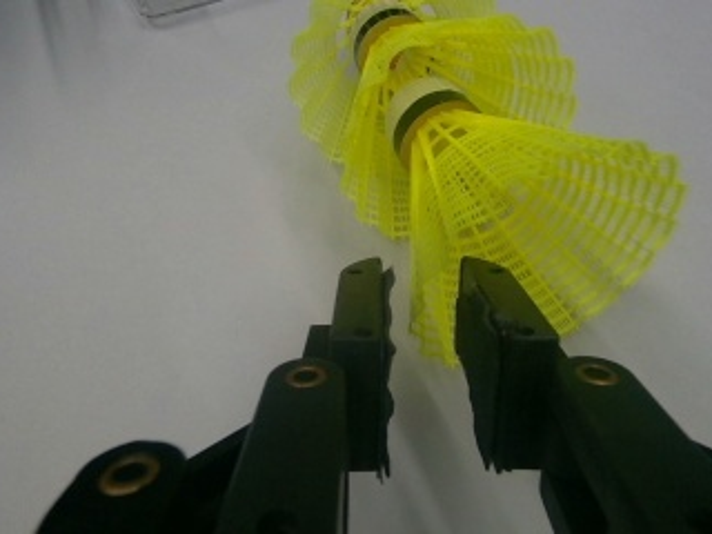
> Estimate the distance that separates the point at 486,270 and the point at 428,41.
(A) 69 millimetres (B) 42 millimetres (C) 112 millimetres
A
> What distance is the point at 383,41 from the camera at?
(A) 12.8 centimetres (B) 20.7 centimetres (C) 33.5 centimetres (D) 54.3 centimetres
A
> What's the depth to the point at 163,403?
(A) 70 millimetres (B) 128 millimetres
B
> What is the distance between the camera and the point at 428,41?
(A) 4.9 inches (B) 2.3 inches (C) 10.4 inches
A
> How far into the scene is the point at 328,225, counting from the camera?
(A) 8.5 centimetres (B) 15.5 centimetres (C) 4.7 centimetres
B
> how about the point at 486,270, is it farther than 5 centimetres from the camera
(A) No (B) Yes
B
